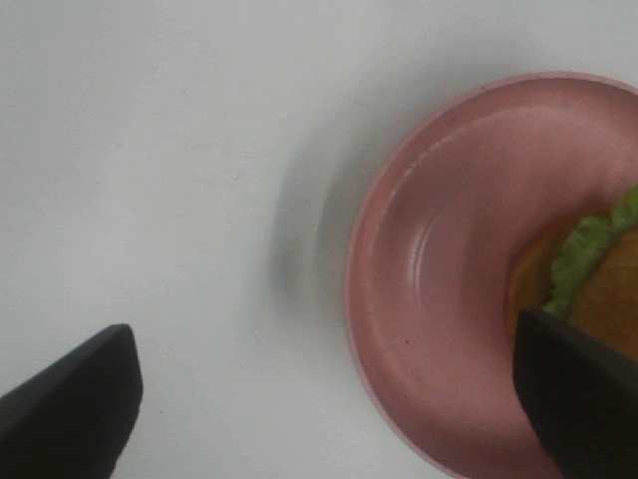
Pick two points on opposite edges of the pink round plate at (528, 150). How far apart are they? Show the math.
Real size ≈ 18.5 cm
Edge pixels: (428, 458), (530, 75)
Size in pixels = √((530 − 428)² + (458 − 75)²) = 396 px
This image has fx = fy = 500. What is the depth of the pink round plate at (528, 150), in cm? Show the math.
Depth = focal length × real size ÷ size in pixels = 500 × 18.5 ÷ 396 = 23.4 cm
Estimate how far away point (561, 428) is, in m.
0.099
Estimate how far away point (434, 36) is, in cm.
25.5
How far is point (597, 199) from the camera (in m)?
0.254
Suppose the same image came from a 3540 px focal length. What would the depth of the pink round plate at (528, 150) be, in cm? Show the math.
Depth = focal length × real size ÷ size in pixels = 3540 × 18.5 ÷ 396 = 165.4 cm
